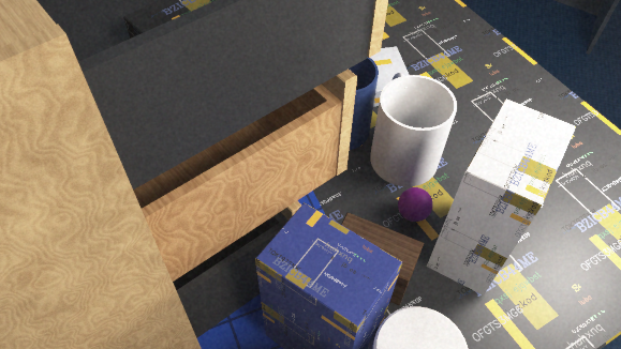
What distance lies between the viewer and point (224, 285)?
506mm

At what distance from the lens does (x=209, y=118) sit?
338 millimetres

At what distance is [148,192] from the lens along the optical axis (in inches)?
19.21

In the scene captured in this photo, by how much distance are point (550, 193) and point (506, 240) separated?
8.16 inches

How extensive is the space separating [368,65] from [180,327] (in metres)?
0.375

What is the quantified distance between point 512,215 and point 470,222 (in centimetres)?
4.6

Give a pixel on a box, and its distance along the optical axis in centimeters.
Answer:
(324, 286), 40.8 centimeters

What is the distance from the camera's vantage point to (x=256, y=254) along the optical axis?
507mm

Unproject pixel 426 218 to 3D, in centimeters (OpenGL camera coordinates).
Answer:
(13.7, -5.3, -64.5)

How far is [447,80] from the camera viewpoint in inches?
30.91

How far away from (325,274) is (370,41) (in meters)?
0.176

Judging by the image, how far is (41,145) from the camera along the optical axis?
252mm

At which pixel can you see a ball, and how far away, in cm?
(415, 205), 61.3 cm

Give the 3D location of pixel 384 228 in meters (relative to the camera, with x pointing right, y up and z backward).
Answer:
(0.076, -0.056, -0.560)

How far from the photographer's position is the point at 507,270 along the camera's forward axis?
1.990 feet

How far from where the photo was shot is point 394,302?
22.61 inches
